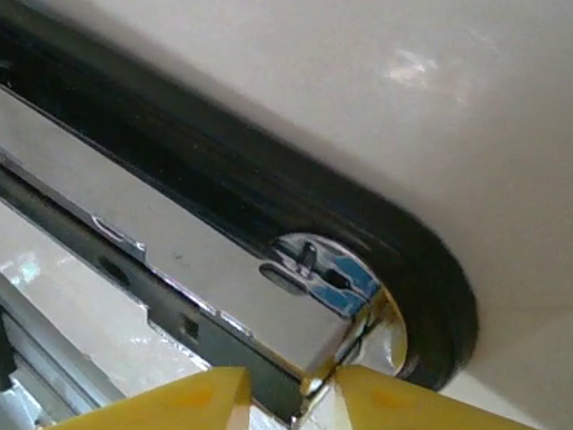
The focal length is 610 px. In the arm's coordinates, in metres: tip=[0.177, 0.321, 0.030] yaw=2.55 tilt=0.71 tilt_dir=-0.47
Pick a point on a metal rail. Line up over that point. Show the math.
Metal rail: pixel (110, 185)
Where the gripper would land: (292, 392)
Offset right in the picture ≈ -0.041 m
Offset up in the picture ≈ 0.021 m
Picture right, in the arm's axes = (cos(yaw), sin(yaw)) = (cos(2.55), sin(2.55)) = (-0.830, 0.558)
Picture up, in the arm's axes = (-sin(yaw), cos(yaw)) = (-0.558, -0.830)
Move = offset right × picture right + offset up × picture up = -0.041 × (-0.830, 0.558) + 0.021 × (-0.558, -0.830) = (0.022, -0.040) m
New position = tip + move = (0.177, 0.321) + (0.022, -0.040) = (0.199, 0.281) m
Length of the move = √(0.022² + (-0.040)²) = 0.046 m
Lined up to begin with (within 0.02 m)? 0.046 ≥ 0.02, so no
